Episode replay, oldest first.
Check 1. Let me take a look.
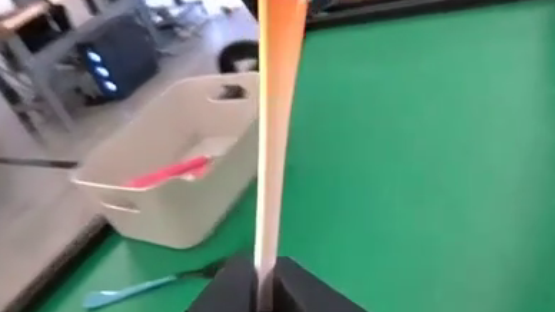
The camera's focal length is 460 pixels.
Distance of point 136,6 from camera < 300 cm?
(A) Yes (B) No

B

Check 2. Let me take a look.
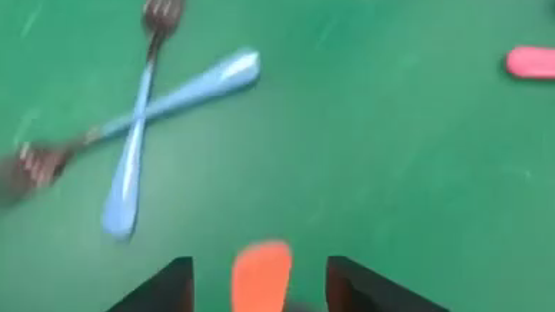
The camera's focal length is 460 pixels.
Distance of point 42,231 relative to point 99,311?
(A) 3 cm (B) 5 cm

B

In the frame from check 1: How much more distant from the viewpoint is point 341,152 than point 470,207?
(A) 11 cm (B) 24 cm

A

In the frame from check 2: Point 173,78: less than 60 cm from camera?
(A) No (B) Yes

B

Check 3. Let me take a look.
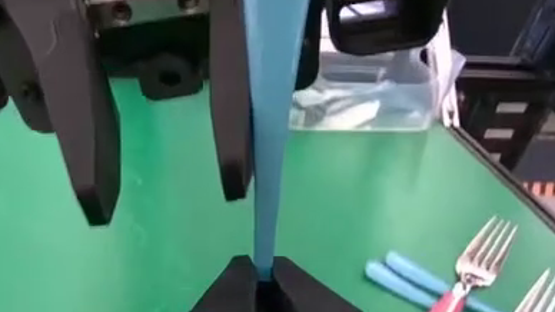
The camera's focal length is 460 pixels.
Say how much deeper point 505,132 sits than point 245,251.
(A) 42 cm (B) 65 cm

A

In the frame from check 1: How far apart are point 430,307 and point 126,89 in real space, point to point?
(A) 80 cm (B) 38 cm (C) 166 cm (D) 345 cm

D

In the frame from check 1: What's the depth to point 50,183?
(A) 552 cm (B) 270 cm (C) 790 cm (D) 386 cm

B

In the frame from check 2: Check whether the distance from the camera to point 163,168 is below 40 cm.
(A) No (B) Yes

B

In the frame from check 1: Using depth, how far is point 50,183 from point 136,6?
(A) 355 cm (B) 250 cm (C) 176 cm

C

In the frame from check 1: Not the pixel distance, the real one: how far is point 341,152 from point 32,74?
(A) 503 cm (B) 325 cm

B

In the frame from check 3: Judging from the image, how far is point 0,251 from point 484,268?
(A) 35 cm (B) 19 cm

A

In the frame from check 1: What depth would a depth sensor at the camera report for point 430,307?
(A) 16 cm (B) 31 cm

B

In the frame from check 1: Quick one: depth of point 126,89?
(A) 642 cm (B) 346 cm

B

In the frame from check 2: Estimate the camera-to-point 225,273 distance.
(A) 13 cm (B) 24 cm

B

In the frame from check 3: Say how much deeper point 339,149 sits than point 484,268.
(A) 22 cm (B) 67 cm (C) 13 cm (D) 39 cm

C

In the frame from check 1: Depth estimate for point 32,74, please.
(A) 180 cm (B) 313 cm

B

